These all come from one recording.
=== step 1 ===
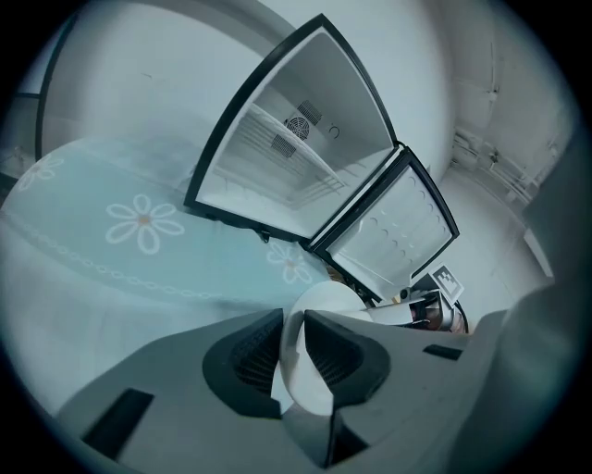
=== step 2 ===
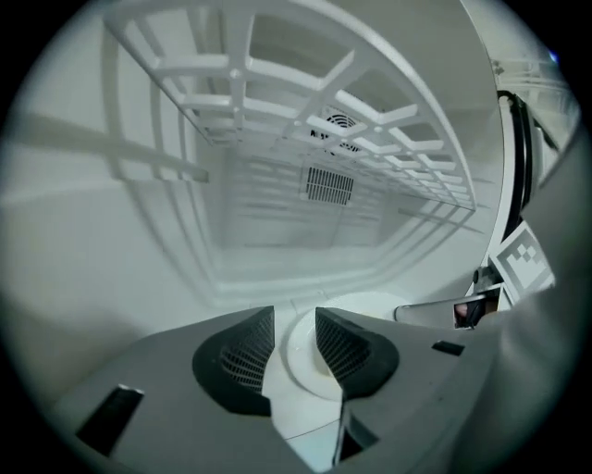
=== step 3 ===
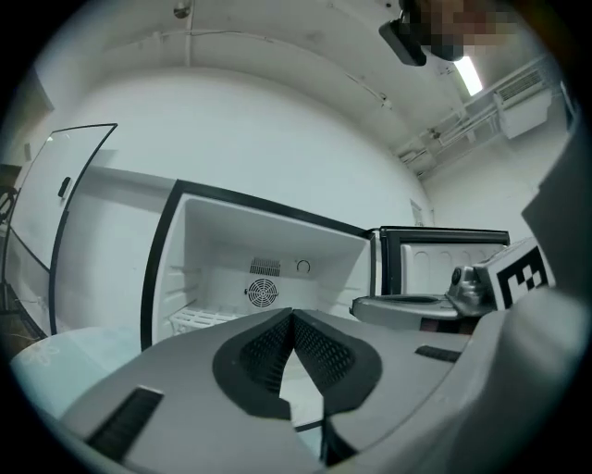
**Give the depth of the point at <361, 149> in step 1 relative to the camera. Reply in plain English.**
Measured from the camera, the point at <361, 149> in step 1 is 40.5 cm away.

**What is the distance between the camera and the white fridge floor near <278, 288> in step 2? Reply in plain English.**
The distance from the camera to the white fridge floor near <278, 288> in step 2 is 22.0 cm.

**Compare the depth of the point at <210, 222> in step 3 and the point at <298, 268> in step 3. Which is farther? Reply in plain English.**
Between the point at <298, 268> in step 3 and the point at <210, 222> in step 3, the one that lies farther from the camera is the point at <298, 268> in step 3.

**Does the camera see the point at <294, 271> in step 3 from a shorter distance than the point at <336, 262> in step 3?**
no

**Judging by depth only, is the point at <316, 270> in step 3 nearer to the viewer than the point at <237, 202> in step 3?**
no

